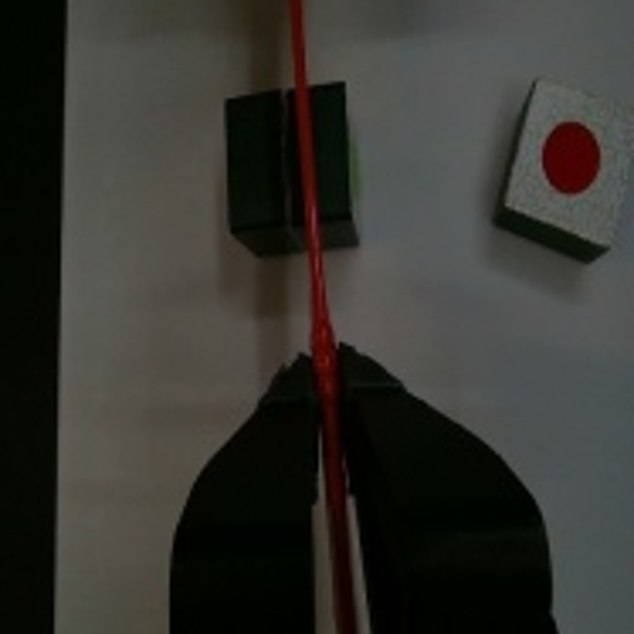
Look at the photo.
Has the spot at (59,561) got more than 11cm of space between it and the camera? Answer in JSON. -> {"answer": true}
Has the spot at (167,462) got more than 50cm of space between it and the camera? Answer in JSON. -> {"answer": false}
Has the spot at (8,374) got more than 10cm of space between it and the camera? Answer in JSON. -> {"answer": true}
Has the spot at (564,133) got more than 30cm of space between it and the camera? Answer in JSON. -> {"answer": false}
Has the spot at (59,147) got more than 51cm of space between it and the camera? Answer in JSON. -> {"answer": false}
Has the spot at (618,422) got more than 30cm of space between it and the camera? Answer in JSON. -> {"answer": false}
